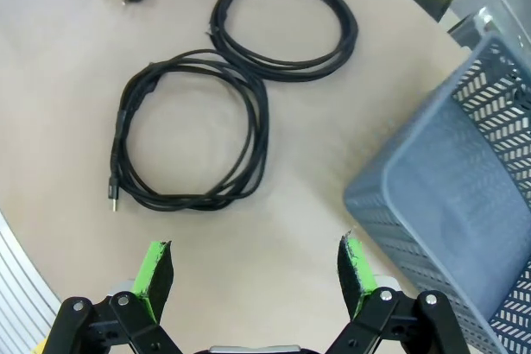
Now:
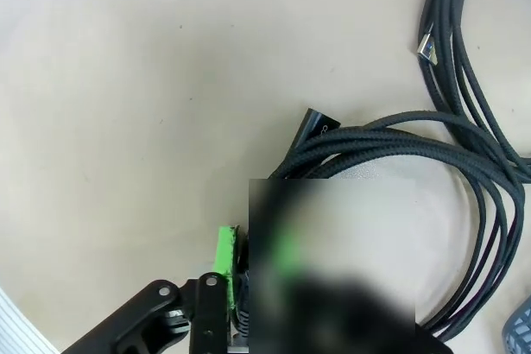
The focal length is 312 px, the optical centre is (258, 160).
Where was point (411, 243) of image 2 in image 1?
[214, 114]
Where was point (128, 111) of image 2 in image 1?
[88, 74]
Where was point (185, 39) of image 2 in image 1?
[113, 44]
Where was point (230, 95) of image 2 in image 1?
[129, 62]
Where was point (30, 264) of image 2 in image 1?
[20, 166]
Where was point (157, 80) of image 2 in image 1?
[101, 61]
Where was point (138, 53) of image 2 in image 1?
[95, 52]
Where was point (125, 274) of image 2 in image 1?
[73, 156]
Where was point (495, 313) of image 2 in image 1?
[321, 183]
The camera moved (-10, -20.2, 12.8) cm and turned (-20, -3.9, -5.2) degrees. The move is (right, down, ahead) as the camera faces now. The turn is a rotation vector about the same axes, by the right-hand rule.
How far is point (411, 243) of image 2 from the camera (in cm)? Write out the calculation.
Same point in image 1: (214, 114)
Lens distortion: too large to triangulate
Depth by eye ~ 15.5 cm
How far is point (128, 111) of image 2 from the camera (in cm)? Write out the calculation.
Same point in image 1: (88, 74)
Lens distortion: too large to triangulate
Depth by eye ~ 15.3 cm
